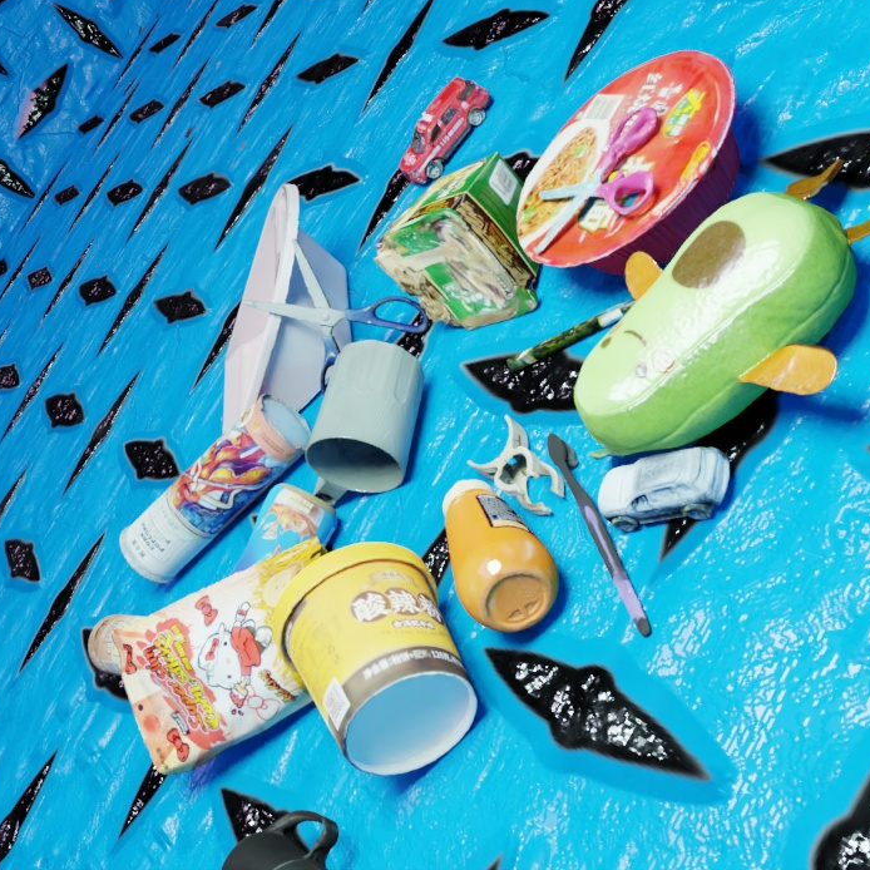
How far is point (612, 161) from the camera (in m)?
0.831
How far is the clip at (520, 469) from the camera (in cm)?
82.7
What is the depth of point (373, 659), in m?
0.708
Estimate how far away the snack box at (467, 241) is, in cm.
97.4
